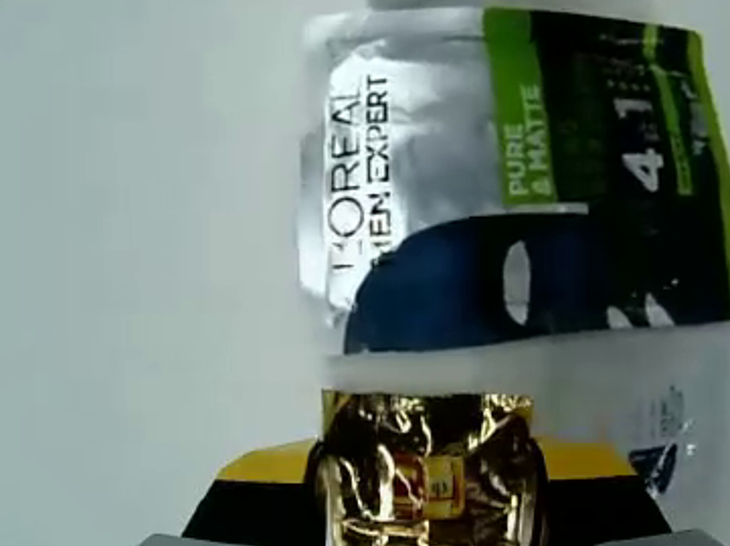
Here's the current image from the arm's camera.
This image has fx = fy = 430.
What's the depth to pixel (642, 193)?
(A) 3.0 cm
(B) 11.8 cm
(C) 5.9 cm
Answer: B
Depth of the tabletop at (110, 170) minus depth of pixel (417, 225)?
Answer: 2.2 cm
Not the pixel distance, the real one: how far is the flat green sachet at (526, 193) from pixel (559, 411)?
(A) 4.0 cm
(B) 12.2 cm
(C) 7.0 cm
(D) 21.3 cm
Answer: C
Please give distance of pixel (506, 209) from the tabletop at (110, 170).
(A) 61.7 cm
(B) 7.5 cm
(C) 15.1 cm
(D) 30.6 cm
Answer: C
